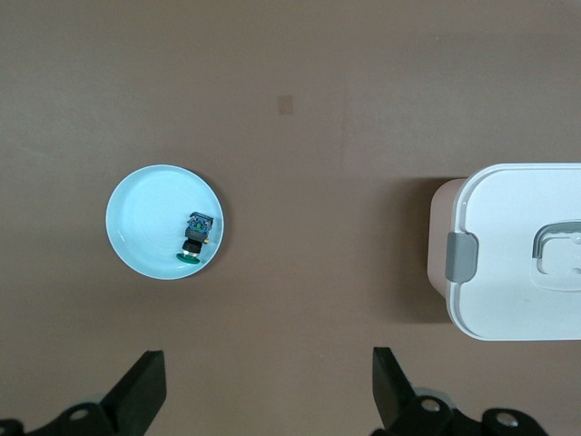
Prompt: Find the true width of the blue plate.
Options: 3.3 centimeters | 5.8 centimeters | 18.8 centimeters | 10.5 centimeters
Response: 18.8 centimeters

